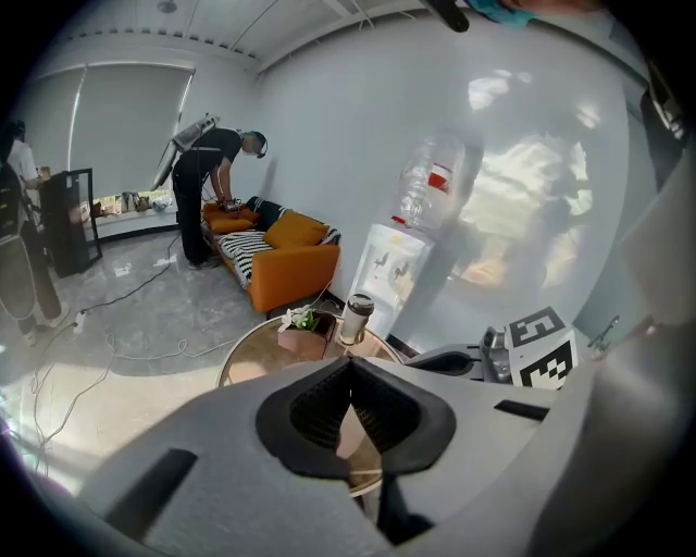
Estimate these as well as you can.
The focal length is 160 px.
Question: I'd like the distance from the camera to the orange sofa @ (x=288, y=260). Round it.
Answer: Approximately 93 cm.

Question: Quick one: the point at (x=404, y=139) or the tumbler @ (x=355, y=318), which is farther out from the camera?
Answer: The point at (x=404, y=139) is further away.

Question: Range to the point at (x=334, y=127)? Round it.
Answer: 106 cm, roughly.

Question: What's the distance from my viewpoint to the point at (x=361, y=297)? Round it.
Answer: It's about 54 cm away.

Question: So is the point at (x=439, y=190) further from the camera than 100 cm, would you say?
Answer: No

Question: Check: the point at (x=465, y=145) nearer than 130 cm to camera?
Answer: Yes

